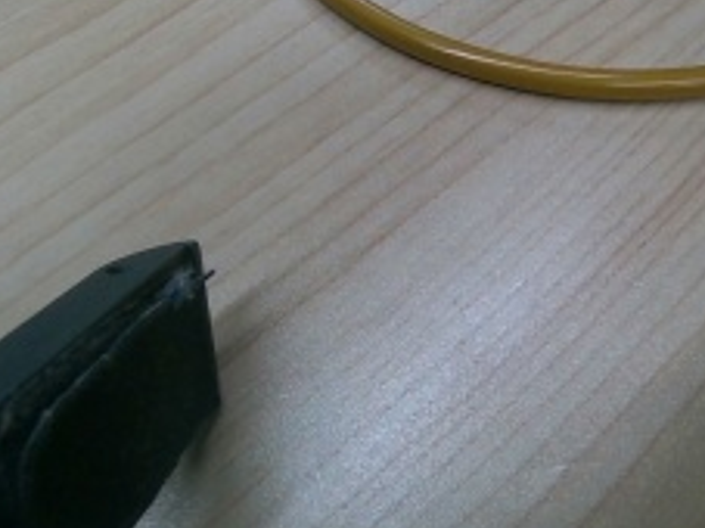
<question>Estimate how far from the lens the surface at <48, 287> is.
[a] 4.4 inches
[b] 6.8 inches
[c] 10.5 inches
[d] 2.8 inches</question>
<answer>a</answer>
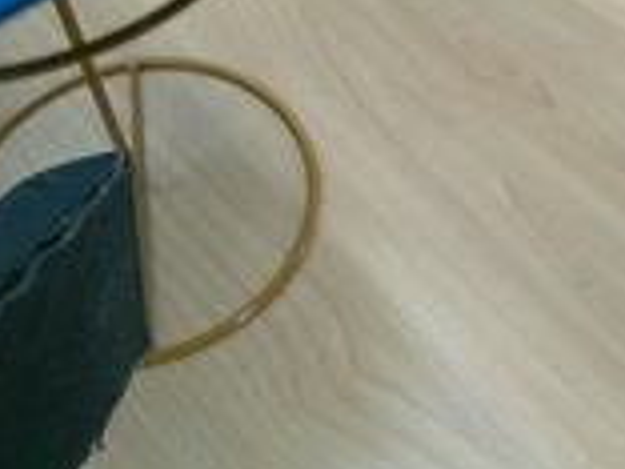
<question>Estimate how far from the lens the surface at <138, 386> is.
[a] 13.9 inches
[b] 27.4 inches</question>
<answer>a</answer>
